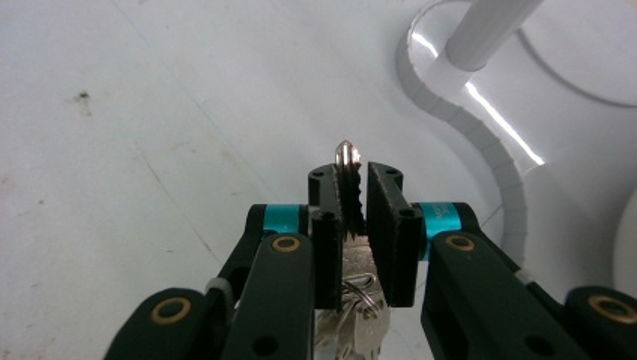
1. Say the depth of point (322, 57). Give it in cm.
15.9
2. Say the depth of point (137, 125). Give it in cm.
15.2
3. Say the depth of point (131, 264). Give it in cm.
14.0
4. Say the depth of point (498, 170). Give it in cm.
14.5
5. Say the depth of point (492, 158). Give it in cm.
14.7
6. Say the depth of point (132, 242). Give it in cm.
14.2
